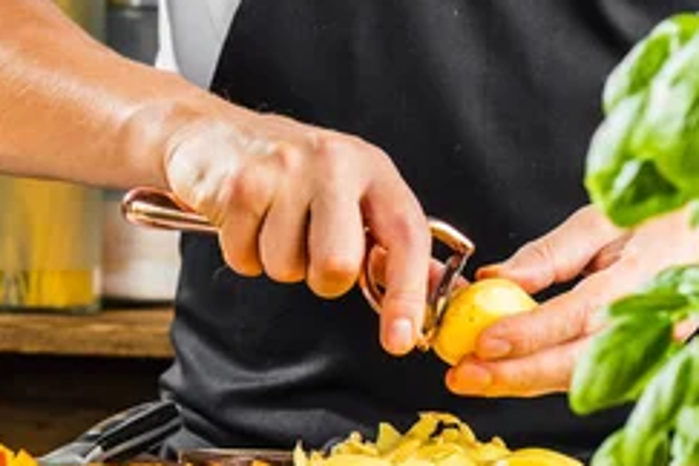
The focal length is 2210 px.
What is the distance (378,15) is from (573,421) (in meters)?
0.41

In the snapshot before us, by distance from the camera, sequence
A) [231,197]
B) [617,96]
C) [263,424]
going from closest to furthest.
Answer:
[617,96] < [231,197] < [263,424]

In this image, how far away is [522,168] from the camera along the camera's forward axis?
2027 mm

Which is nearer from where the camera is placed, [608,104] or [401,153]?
[608,104]

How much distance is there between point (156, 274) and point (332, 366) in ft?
3.81

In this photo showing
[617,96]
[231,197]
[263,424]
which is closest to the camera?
[617,96]

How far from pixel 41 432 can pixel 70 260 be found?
270 mm

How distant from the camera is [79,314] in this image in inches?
121

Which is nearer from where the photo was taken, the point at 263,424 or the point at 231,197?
the point at 231,197

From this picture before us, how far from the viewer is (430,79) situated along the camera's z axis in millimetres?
2032

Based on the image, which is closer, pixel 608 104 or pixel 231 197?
pixel 608 104

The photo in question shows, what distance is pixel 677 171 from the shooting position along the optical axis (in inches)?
28.5

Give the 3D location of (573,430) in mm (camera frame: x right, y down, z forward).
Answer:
(200, 176, 1973)

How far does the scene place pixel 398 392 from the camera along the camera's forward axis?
1.98 metres

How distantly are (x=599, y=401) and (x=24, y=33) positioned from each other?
1.08 m

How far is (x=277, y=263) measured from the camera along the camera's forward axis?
5.06ft

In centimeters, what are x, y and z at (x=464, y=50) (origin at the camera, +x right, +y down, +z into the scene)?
(11, -17, 203)

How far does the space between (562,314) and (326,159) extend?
0.21 m

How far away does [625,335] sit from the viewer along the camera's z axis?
81cm

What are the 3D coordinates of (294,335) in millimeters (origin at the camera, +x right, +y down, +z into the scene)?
(-50, 93, 2007)

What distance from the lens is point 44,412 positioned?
318 centimetres

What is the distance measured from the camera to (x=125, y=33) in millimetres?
3149

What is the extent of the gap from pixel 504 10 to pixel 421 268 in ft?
1.85
